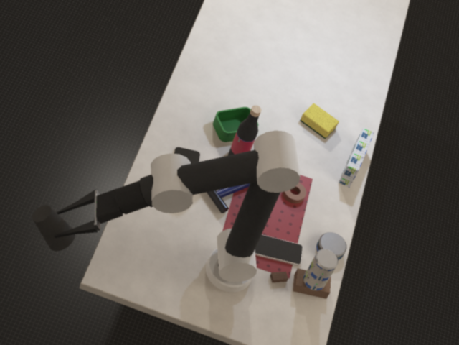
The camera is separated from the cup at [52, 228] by 2.70 metres.
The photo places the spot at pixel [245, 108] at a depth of 3.31 metres.
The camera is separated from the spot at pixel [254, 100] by 3.39 metres.
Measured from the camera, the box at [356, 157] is 3.23 metres away.
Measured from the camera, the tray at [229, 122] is 3.31 metres away.
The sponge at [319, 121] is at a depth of 3.36 metres.
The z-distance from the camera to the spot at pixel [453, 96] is 4.60 metres.
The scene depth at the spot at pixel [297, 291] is 2.99 metres.
